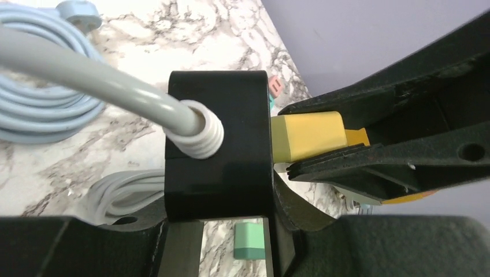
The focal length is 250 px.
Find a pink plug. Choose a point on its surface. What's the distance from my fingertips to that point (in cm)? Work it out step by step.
Where the fingertips would meet: at (235, 173), depth ≈ 14.9 cm
Pink plug: at (276, 86), depth ≈ 39.2 cm
Forward = object depth - fingertip depth = 39.2 - 14.9 = 24.3 cm
Right of the fingertips ≈ 5.3 cm
Down from the fingertips ≈ -10.4 cm
Distance = √(forward² + right² + down²) = √(24.3² + 5.3² + (-10.4)²) = 27.0 cm
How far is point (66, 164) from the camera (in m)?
0.22
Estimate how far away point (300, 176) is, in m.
0.13
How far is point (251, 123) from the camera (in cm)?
7.7
